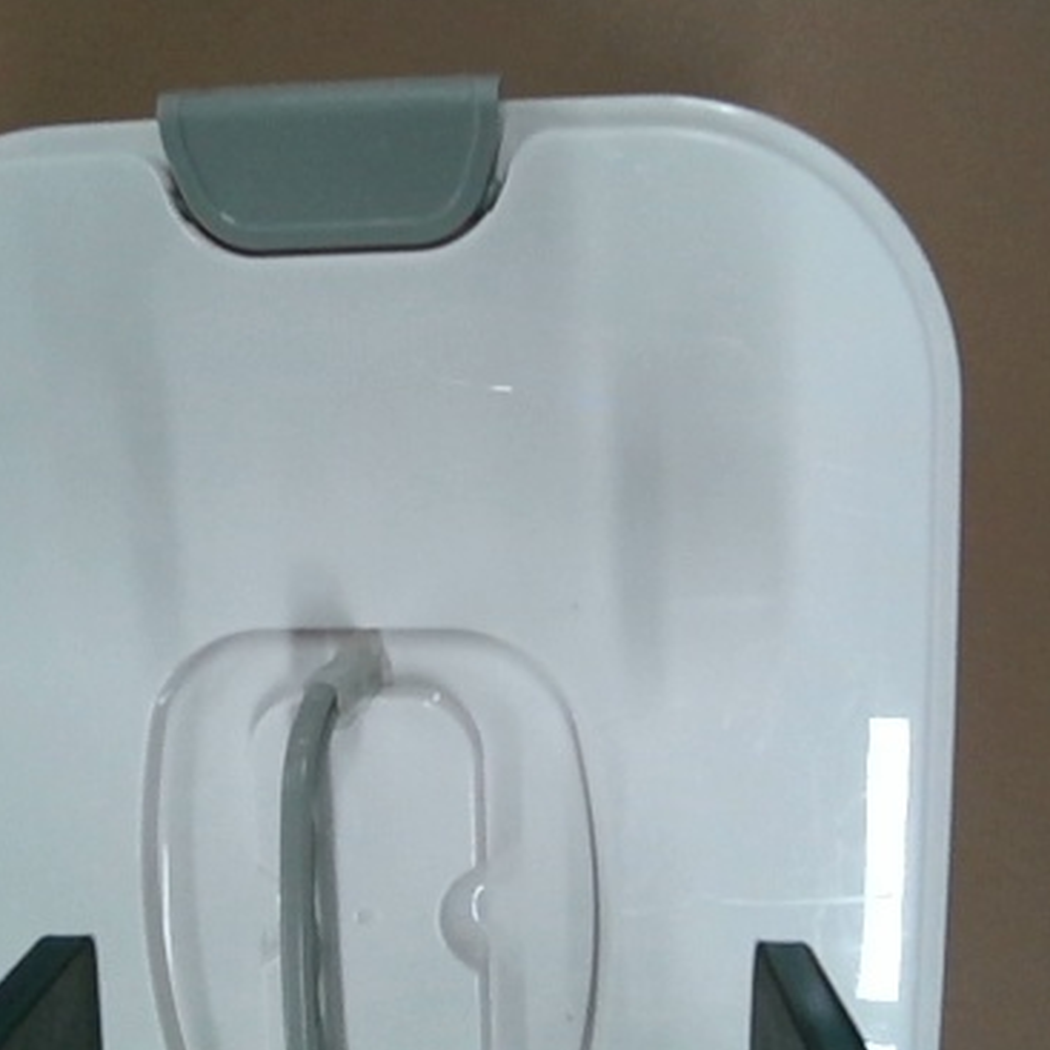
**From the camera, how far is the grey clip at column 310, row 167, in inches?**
Somewhere near 8.0 in.

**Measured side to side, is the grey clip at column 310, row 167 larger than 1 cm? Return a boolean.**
true

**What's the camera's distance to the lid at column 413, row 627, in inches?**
Around 8.9 in.

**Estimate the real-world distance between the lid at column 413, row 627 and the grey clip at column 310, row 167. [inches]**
approx 3.5 in

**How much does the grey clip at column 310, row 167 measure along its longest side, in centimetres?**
Around 6.0 cm, longest side.

